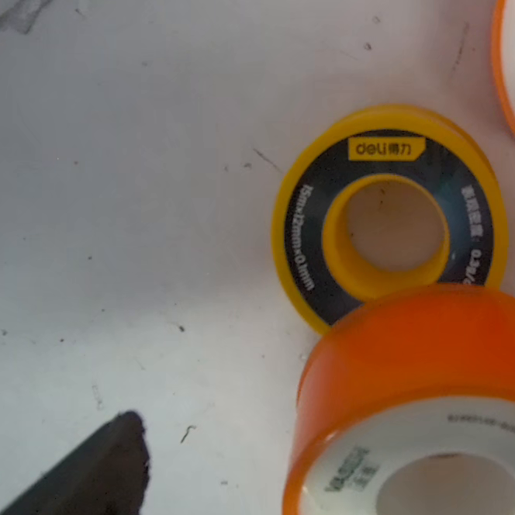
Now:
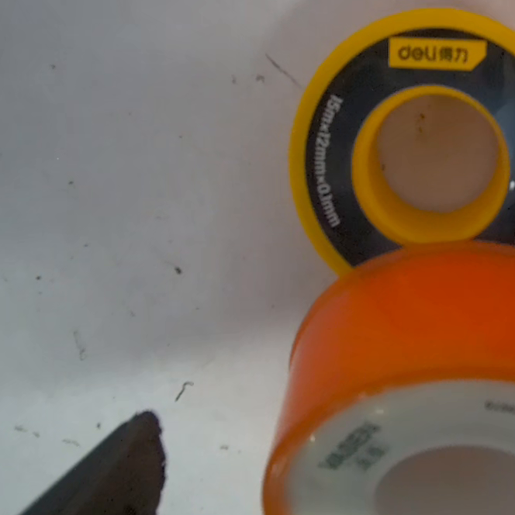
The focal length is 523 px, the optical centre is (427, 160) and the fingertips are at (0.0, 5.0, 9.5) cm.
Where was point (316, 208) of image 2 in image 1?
[294, 275]
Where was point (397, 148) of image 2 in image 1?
[362, 220]
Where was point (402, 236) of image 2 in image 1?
[365, 295]
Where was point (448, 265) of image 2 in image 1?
[421, 306]
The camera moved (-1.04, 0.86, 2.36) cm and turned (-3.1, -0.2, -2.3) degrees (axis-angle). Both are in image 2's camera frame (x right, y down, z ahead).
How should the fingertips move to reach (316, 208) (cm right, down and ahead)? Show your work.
In image 1: (294, 275)
Lens distortion: small, but non-square pixels can throw off triangulation
Estimated depth ~ 9.9 cm
Right of the camera = (x - centre x) * depth / focal length = (316 - 427) * 9.9 / 523 = -2.1 cm
Down from the camera = (y - centre y) * depth / focal length = (208 - 160) * 9.9 / 523 = 0.9 cm
Offset = (right, down, depth) - fingertips = (-2.1, 0.9, 9.9) - (0.0, 5.0, 9.5) = (-2.1, -4.1, 0.4) cm
Would the fingertips close on that exact spot? no
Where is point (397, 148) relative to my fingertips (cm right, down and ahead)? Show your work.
In image 1: (362, 220)
Lens distortion: small, but non-square pixels can throw off triangulation
Estimated depth ~ 11.4 cm
Right of the camera = (x - centre x) * depth / focal length = (397 - 427) * 11.4 / 523 = -0.7 cm
Down from the camera = (y - centre y) * depth / focal length = (148 - 160) * 11.4 / 523 = -0.3 cm
Offset = (right, down, depth) - fingertips = (-0.7, -0.3, 11.4) - (0.0, 5.0, 9.5) = (-0.7, -5.3, 1.9) cm
Would the fingertips close on that exact spot? no
